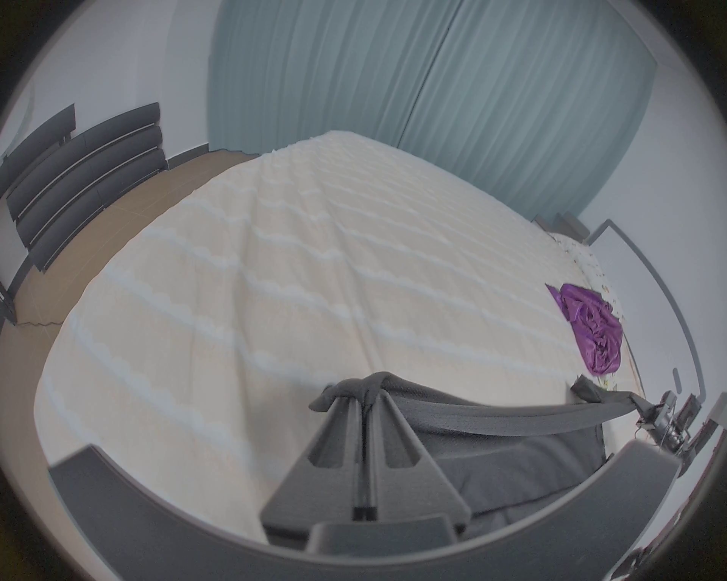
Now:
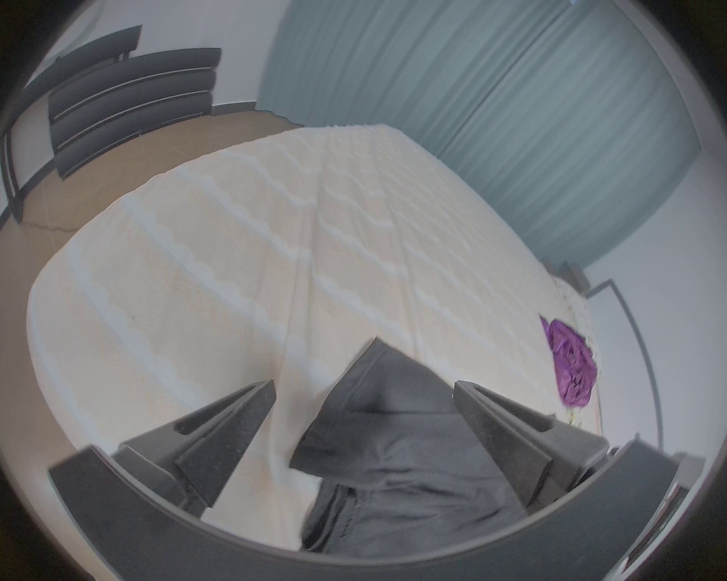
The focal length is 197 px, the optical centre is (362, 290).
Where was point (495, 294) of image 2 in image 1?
[488, 286]
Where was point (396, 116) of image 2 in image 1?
[346, 117]
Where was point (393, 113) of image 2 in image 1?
[342, 115]
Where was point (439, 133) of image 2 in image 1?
[393, 122]
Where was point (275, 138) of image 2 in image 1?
[199, 192]
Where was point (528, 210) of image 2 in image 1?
[506, 173]
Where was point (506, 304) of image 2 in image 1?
[504, 293]
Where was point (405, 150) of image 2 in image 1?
[358, 150]
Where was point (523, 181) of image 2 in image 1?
[493, 145]
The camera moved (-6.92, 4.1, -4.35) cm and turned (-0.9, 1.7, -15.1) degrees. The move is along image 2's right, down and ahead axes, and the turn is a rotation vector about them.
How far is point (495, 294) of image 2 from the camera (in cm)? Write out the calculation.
In image 1: (488, 286)
Lens distortion: too large to triangulate
Depth by eye: about 38.6 cm
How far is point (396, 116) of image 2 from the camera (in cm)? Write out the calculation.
In image 1: (346, 117)
Lens distortion: too large to triangulate
Depth by eye: about 110.5 cm
